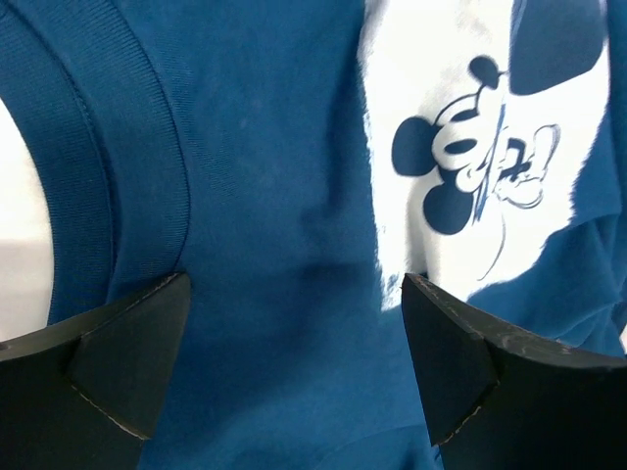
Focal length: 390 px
Give me the direct distance from the ribbed collar near (127, 176) to the point at (36, 234).
35 mm
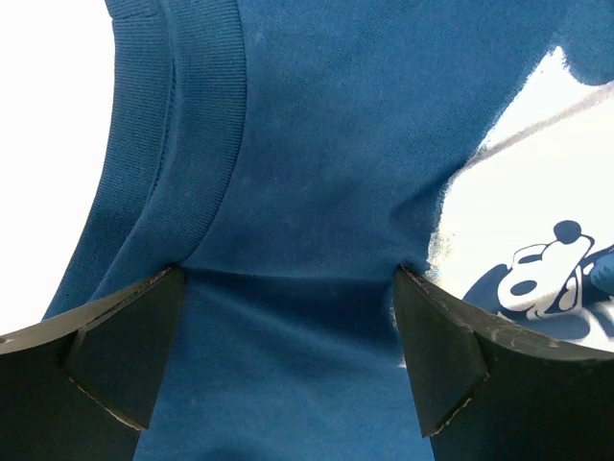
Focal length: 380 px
Give me the direct distance from the ribbed collar near (206, 126) to the point at (575, 254).
158 mm
